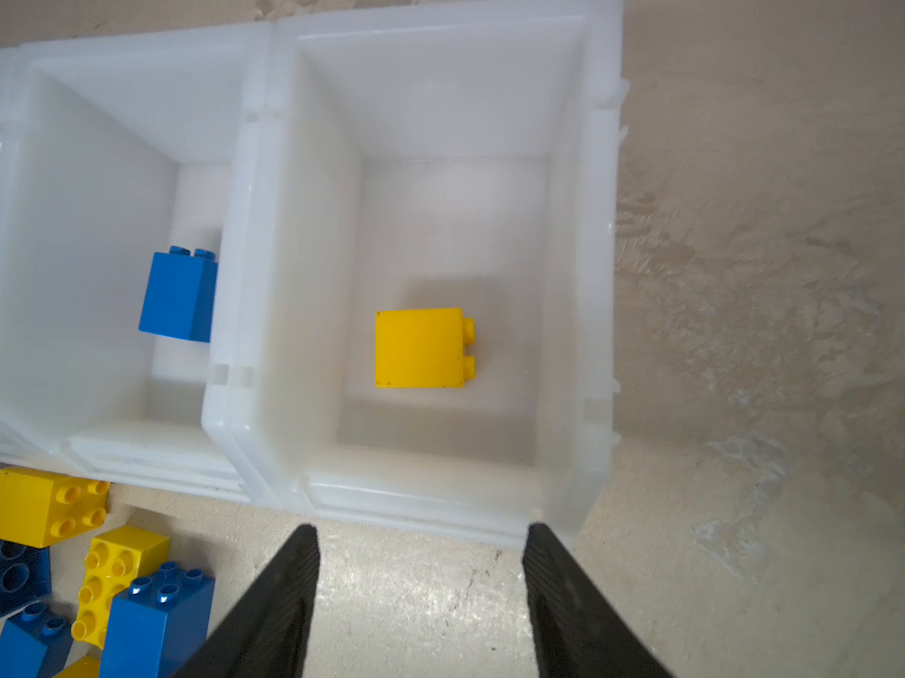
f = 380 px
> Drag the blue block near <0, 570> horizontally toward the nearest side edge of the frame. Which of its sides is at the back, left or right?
right
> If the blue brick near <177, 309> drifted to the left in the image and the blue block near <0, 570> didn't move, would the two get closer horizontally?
yes
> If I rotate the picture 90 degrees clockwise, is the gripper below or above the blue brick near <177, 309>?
below
